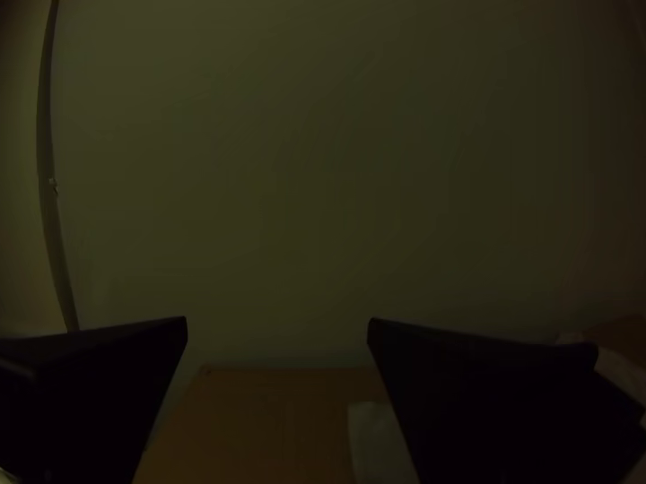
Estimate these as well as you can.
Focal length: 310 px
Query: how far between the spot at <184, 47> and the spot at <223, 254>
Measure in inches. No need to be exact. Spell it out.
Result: Sixteen inches
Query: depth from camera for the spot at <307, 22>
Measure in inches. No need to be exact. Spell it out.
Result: Eighteen inches
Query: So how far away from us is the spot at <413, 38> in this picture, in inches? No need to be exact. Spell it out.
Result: Eighteen inches
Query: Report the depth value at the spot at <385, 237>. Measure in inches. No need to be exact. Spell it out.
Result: Twenty-one inches
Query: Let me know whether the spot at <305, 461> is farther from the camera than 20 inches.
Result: No
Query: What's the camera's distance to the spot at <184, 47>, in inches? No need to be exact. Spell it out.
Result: Eighteen inches
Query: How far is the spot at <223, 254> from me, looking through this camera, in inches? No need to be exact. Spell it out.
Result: Twenty-one inches
